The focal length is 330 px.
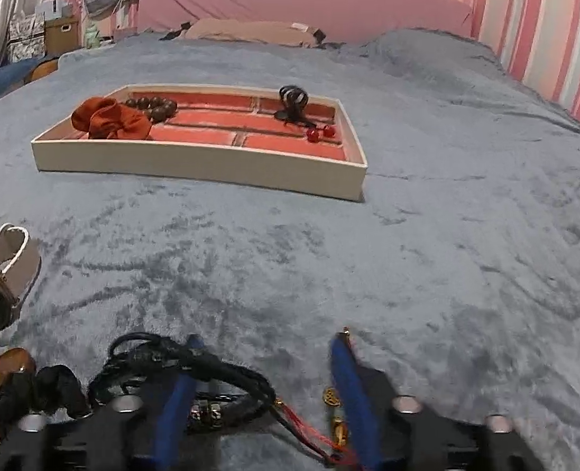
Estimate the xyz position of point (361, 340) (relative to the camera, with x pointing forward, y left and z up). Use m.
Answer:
(0.170, -0.040, -0.057)

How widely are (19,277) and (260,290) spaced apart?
0.15m

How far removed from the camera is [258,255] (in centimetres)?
20.7

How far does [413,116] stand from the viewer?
585 millimetres

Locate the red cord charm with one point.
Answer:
[334, 424]

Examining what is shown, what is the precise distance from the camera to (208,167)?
0.26 m

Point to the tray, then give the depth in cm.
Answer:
[200, 171], 26.6 cm

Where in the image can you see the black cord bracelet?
(182, 363)

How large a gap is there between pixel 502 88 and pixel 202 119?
0.75m

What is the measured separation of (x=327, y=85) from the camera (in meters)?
0.68

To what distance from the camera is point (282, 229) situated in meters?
0.23

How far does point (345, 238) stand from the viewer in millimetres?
237

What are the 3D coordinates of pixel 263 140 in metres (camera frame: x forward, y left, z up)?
(0.365, 0.029, 0.110)

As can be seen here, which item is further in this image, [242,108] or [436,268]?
[242,108]

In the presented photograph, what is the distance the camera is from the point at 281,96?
424mm

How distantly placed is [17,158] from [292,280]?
0.36 meters

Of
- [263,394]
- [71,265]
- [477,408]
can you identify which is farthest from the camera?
[71,265]

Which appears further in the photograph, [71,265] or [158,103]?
[158,103]

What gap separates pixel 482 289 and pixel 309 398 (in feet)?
0.52

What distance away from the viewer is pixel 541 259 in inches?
10.01
